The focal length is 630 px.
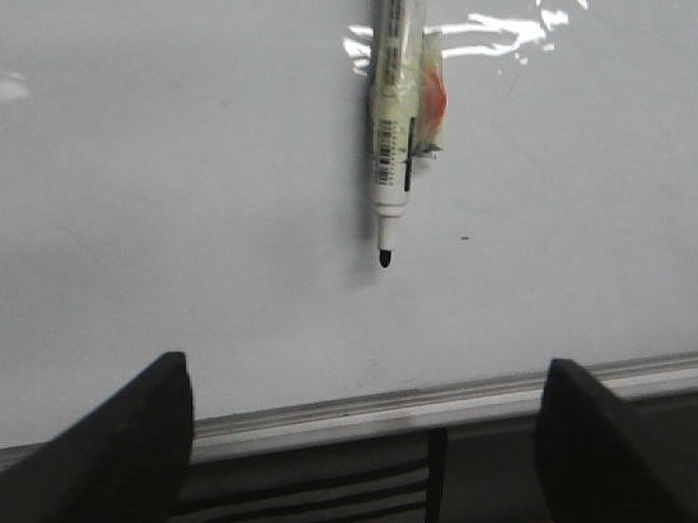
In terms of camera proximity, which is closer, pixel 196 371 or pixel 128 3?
pixel 128 3

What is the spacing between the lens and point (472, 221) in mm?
263

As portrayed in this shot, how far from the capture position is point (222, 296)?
0.868ft

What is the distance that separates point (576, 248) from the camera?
269 millimetres

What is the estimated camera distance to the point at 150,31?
230mm

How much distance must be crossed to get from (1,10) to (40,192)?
0.217 ft

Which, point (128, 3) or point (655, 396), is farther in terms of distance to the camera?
point (655, 396)

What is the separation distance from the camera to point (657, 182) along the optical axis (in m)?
0.262

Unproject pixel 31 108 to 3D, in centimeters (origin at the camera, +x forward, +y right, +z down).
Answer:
(23.6, -11.7, -5.7)

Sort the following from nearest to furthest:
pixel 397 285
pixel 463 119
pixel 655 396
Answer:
pixel 463 119 → pixel 397 285 → pixel 655 396

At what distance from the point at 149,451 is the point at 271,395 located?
189mm

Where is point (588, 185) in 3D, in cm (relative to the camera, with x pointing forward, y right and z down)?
(26.1, 10.0, -3.2)

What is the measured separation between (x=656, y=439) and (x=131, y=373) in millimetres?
229

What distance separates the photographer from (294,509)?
0.433 m

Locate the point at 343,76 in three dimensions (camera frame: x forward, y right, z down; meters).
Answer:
(0.240, -0.002, -0.072)

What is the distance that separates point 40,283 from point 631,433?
23.3 cm

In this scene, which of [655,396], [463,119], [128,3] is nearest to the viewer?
[128,3]

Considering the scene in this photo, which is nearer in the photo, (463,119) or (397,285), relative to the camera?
(463,119)

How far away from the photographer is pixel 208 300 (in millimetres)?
265

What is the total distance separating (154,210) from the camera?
0.823 feet

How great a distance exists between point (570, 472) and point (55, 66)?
0.718 ft

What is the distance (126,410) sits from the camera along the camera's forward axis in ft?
0.303

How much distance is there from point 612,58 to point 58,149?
0.217 metres
